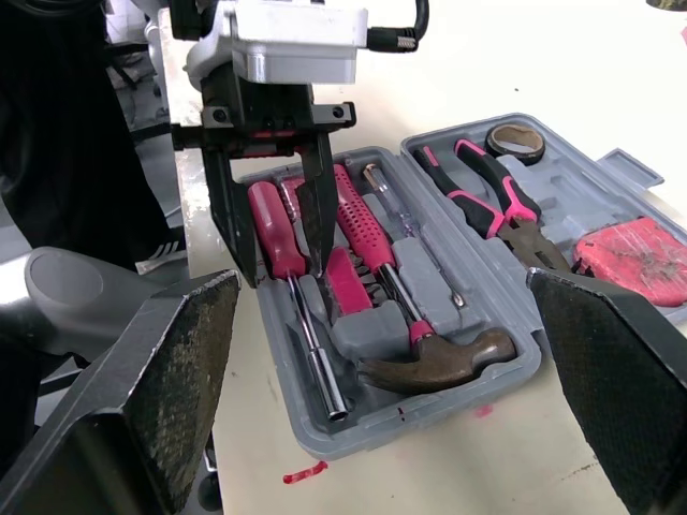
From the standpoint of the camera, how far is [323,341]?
21.1cm

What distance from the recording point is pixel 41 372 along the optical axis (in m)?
0.32

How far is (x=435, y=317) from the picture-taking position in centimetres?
21.3

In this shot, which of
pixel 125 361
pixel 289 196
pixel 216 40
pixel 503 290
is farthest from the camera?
pixel 289 196

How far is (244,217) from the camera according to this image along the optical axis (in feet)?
0.67

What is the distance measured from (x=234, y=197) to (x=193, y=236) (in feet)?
0.30

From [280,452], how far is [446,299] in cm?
10.9

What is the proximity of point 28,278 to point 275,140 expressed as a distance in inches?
9.58

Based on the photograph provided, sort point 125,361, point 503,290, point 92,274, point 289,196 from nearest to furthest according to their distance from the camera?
point 125,361
point 503,290
point 289,196
point 92,274

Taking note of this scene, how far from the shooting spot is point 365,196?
0.939 ft

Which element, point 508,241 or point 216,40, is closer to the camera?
point 216,40

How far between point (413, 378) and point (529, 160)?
7.91 inches

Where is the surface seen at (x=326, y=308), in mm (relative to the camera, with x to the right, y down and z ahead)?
(-9, 27, 222)

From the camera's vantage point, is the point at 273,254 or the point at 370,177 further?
the point at 370,177

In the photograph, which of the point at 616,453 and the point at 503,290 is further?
the point at 503,290

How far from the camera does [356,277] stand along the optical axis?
23.0 centimetres

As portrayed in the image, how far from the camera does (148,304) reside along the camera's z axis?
2.83 inches

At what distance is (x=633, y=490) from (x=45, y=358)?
38.6cm

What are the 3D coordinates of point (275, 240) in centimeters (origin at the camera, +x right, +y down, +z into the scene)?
(-4.0, -0.9, 24.4)

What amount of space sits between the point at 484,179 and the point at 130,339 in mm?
272

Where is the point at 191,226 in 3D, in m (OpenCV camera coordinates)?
(-0.103, -0.020, 0.285)

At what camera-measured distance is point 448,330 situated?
21.1 centimetres

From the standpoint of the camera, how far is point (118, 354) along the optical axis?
61mm
